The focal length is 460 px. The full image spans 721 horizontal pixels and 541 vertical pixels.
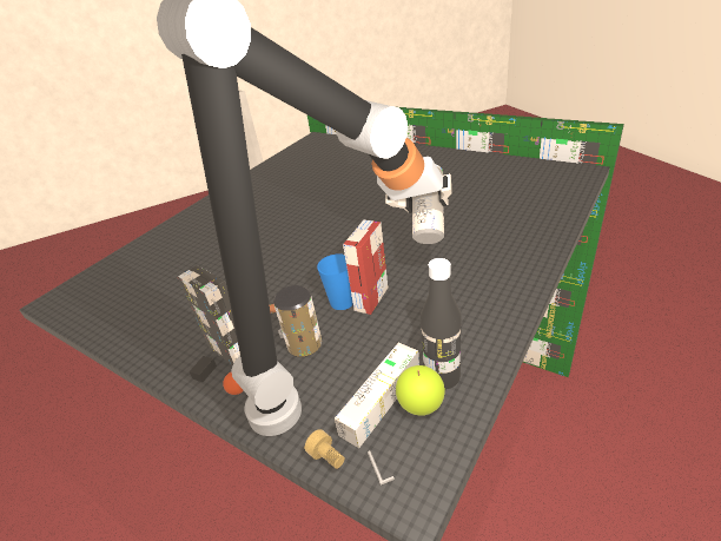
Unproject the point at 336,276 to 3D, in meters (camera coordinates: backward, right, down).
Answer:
(-0.879, -0.046, 0.011)

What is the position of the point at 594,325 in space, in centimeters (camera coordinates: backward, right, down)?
(-200.4, 100.8, 23.9)

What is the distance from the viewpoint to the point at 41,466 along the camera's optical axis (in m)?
1.772

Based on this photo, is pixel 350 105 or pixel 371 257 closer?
pixel 350 105

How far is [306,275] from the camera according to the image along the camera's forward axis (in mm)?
1054

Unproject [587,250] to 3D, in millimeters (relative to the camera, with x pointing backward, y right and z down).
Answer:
(-1465, 716, -63)

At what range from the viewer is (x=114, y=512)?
1589 millimetres

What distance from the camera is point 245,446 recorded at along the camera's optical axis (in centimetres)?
71.8

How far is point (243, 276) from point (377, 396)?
0.921 feet

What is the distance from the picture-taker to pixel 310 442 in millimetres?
667

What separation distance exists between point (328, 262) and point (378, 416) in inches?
13.36

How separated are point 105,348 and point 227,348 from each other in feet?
1.001

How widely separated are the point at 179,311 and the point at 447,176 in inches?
25.13

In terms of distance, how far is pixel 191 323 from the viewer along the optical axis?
0.966 meters

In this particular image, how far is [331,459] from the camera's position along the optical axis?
653 mm

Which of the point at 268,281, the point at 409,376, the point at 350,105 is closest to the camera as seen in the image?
the point at 350,105

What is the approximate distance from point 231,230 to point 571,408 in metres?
1.575

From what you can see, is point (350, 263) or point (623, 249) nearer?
point (350, 263)

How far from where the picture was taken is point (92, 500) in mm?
1634

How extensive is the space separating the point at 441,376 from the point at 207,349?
0.453m

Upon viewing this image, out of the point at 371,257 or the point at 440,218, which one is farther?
the point at 371,257

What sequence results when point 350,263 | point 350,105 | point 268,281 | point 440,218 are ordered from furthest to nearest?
point 268,281
point 350,263
point 440,218
point 350,105

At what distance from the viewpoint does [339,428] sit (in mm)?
690
